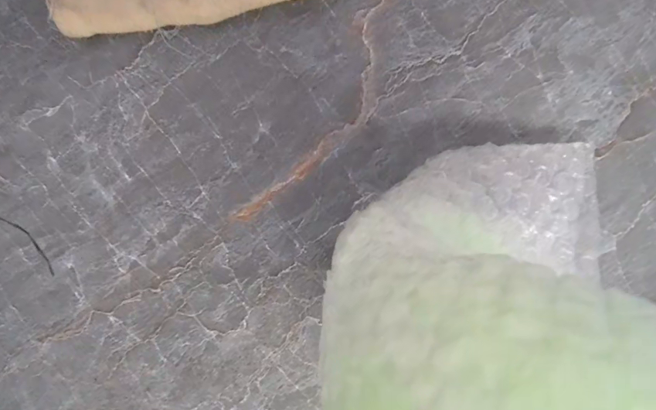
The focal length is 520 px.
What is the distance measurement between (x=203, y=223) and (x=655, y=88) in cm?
22.1

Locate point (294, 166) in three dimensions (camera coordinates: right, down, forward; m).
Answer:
(-0.016, -0.016, 0.250)

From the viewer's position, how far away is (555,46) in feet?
0.810

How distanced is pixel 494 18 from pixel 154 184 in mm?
175

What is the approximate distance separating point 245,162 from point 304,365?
0.096 m

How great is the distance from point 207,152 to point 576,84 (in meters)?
0.176

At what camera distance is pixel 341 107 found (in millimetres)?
249

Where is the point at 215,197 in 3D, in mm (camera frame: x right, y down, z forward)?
(-53, -2, 251)

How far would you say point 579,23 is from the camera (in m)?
0.247

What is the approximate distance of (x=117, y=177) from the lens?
25.2 centimetres

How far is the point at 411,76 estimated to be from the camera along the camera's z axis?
249 mm

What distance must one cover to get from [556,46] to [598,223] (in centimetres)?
8.0

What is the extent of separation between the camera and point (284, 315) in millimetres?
250

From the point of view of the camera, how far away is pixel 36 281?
253mm

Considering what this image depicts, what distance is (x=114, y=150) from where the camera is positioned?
0.828 feet

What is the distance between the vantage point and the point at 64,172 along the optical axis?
0.253 meters

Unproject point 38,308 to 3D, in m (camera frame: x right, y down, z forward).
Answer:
(-0.141, 0.048, 0.253)
